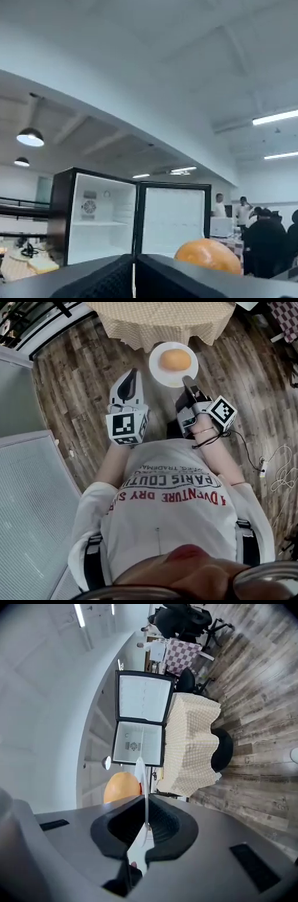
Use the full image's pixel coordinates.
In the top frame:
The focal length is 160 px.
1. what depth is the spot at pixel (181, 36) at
approximately 98.8 inches
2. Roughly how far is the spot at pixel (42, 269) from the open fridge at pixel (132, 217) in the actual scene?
approximately 21.5 inches
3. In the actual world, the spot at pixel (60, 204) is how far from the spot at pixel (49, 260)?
approximately 11.6 inches
